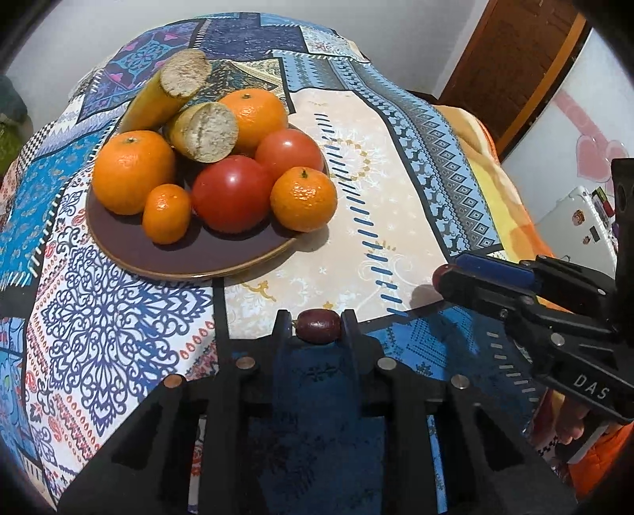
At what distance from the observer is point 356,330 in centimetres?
10.1

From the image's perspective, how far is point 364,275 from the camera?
0.156 meters

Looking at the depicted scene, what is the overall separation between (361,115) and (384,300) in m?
0.200

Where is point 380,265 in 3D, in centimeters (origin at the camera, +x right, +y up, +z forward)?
(4.2, -0.7, 16.2)

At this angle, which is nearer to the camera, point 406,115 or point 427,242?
point 427,242

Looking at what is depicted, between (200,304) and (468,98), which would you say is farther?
(468,98)

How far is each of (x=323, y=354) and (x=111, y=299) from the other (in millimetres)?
130

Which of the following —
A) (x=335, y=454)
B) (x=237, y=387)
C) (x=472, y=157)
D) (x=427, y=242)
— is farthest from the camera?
(x=472, y=157)

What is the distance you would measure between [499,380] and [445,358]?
0.059m

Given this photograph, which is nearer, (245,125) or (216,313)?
(216,313)

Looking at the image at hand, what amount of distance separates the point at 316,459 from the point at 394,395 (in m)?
0.066

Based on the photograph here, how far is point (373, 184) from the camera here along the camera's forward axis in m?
0.200

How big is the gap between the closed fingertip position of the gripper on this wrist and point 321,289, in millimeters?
21

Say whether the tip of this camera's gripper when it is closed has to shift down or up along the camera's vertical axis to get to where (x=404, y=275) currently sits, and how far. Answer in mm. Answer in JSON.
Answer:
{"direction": "up", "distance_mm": 21}

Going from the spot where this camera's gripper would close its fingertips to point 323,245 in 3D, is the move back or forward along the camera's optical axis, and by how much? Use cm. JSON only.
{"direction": "forward", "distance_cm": 3.1}

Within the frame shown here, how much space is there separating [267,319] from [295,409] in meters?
0.050

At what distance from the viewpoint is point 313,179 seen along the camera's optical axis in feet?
0.408

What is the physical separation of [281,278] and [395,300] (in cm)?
7.3

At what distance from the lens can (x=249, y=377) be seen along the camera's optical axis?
2.84 inches

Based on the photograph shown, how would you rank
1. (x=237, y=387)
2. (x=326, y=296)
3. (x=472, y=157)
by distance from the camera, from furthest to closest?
(x=472, y=157) → (x=326, y=296) → (x=237, y=387)

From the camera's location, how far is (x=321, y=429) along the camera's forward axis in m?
0.098

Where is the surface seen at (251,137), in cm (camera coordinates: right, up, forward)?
(-4.9, 8.6, 15.8)

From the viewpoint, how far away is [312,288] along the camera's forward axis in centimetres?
14.4

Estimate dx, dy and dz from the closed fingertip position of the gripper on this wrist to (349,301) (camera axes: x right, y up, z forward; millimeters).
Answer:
(19, 7, 14)

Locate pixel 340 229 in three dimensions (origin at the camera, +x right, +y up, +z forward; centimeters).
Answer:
(1.6, 1.8, 17.1)

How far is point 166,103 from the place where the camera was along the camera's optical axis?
10.5 centimetres

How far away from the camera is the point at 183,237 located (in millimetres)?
136
